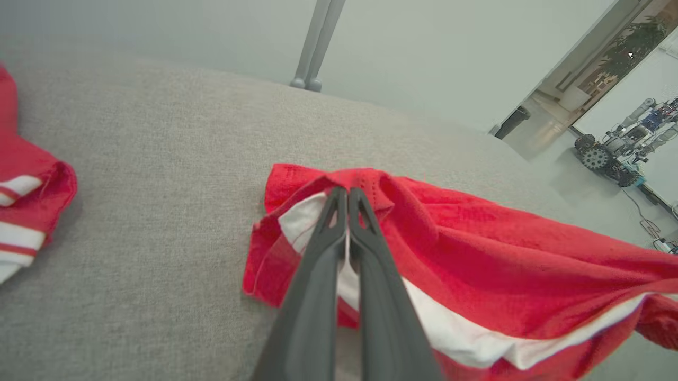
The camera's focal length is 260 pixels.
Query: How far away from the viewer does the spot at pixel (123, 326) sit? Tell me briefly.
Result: About 4.8 inches from the camera.
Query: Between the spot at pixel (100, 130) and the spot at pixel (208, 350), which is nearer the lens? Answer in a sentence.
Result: The spot at pixel (208, 350) is closer to the camera.
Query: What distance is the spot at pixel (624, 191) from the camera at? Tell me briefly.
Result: Roughly 86.5 inches from the viewpoint.
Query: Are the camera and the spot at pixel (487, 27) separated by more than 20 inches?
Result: yes
